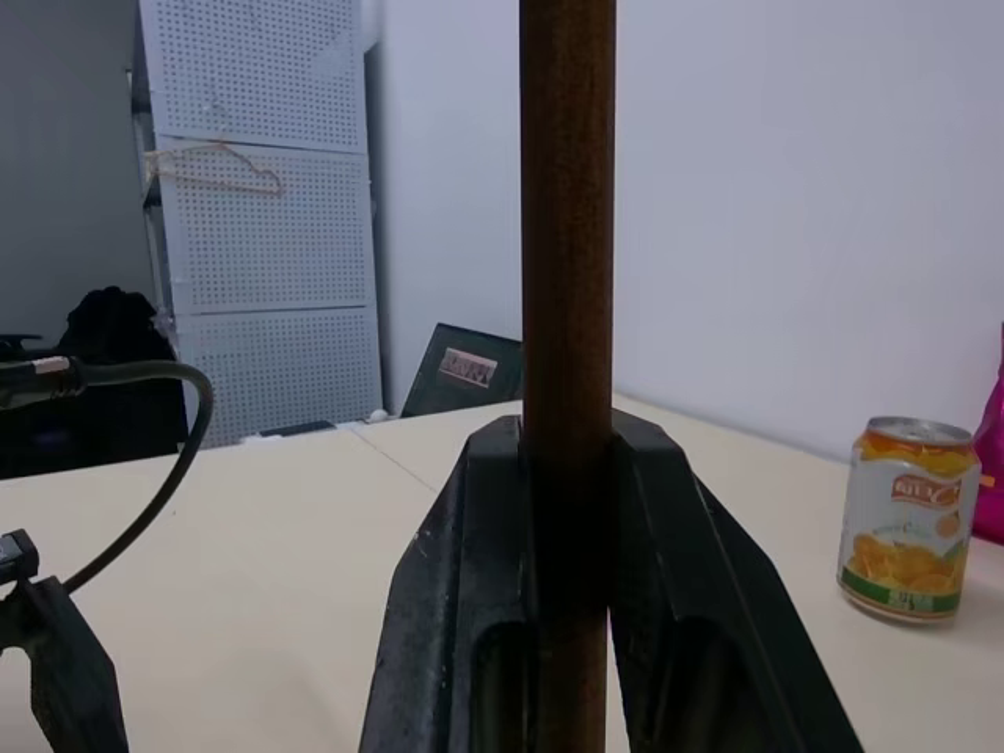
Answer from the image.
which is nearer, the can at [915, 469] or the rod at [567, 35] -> The rod sits closer.
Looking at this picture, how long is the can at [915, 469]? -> I'd say 11.5 centimetres.
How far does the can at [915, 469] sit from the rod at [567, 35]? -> Looks like 36.1 centimetres.
